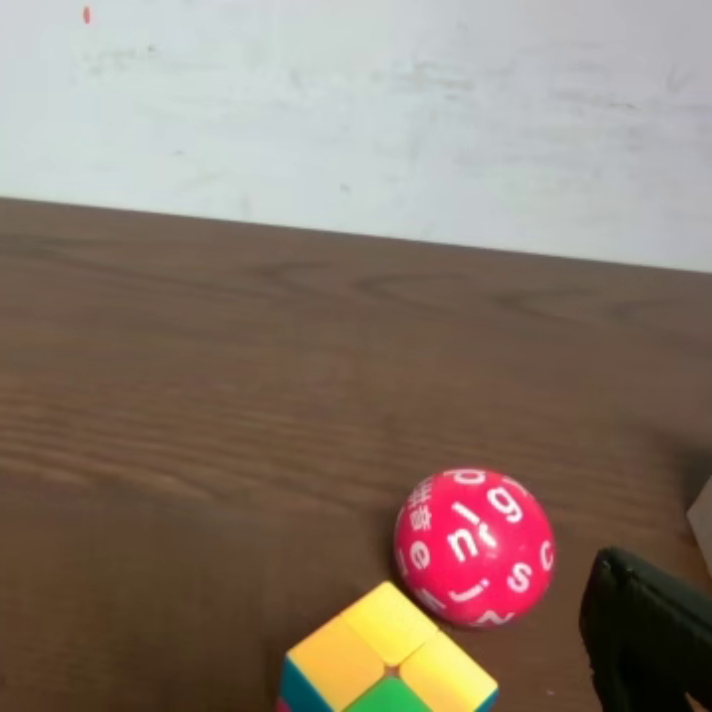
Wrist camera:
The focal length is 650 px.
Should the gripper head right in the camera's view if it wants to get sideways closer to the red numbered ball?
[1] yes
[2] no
[1]
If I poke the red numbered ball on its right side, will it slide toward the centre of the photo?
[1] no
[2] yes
[2]
